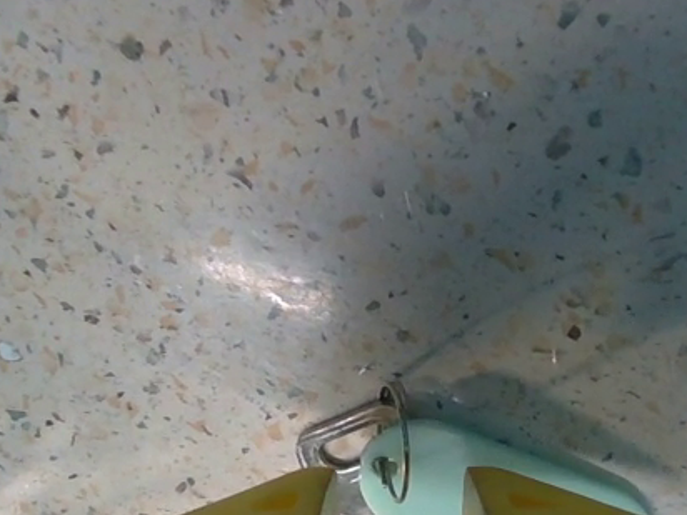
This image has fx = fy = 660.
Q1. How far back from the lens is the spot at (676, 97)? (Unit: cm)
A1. Estimated at 7.9 centimetres.

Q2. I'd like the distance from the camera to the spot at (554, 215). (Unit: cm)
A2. Depth: 8.9 centimetres.

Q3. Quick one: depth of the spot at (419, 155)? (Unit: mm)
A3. 91 millimetres, roughly.

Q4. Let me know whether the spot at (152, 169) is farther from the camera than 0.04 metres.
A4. Yes.

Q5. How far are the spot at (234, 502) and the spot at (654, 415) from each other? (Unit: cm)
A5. Around 6.1 centimetres.

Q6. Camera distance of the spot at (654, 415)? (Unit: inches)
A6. 3.7 inches from the camera.

